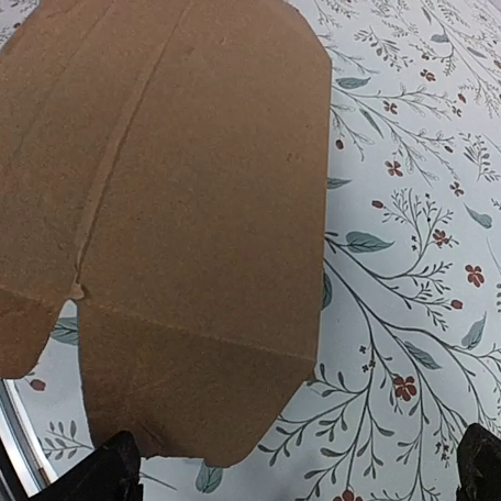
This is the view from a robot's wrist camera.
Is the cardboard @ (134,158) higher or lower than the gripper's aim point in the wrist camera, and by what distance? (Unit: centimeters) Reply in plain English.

I'd say 7.3 centimeters up.

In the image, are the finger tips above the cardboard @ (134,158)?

No.

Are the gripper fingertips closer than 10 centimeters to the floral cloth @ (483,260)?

no

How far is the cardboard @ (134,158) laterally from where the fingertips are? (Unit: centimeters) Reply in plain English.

I'd say 4.6 centimeters left.

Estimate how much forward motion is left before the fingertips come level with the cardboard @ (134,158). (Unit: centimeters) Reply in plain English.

3.8 centimeters from the fingertips.

